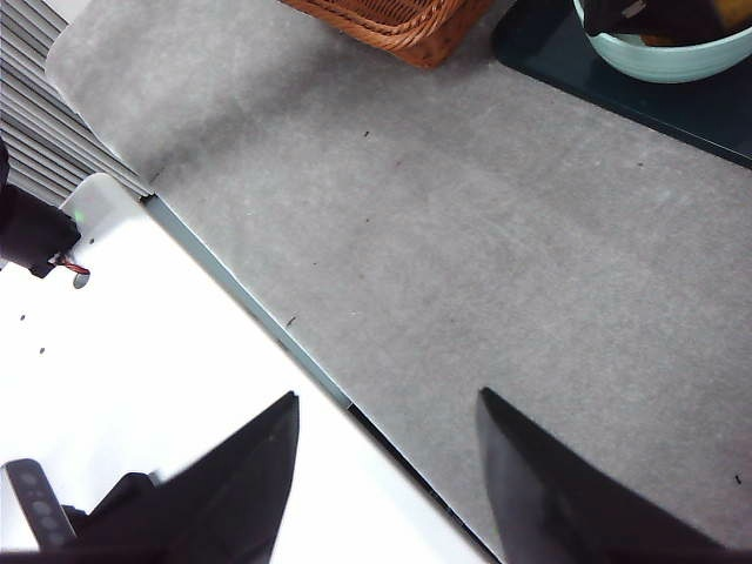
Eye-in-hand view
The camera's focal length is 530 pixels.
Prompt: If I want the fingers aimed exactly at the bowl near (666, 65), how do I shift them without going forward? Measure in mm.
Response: 154 millimetres to the right and 77 millimetres up in the end effector's frame.

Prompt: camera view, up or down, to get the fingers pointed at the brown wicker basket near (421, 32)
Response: I'd say up.

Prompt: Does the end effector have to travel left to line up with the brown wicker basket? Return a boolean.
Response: false

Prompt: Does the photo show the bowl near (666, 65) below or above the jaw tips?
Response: In the photo, the bowl near (666, 65) is above the jaw tips.

